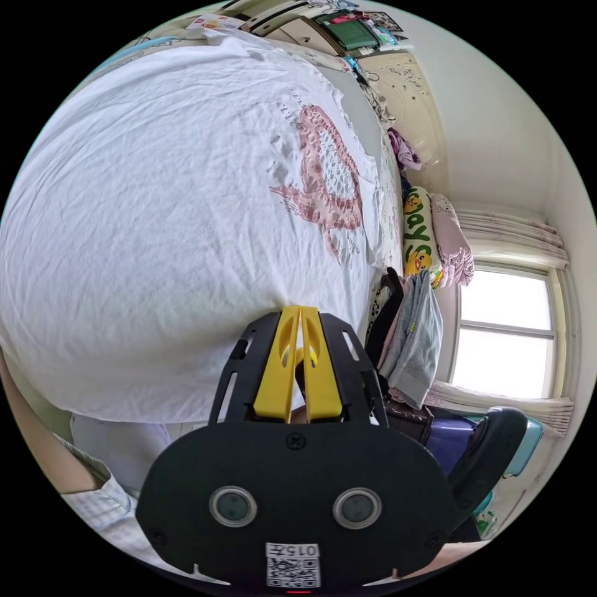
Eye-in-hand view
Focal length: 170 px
I want the depth gap: how far behind pixel <240, 170> is pixel <351, 311> (meters)? Just the number.
Answer:
0.241
Which sits further from the lens, pixel <242, 247> or pixel <381, 339>?
Answer:
pixel <381, 339>
distance camera pixel <160, 340>
Use meters. Just the number.
Answer:
0.105
Judging by depth only, is pixel <369, 177> nearer to the viewer than pixel <451, 255>?
Answer:
yes
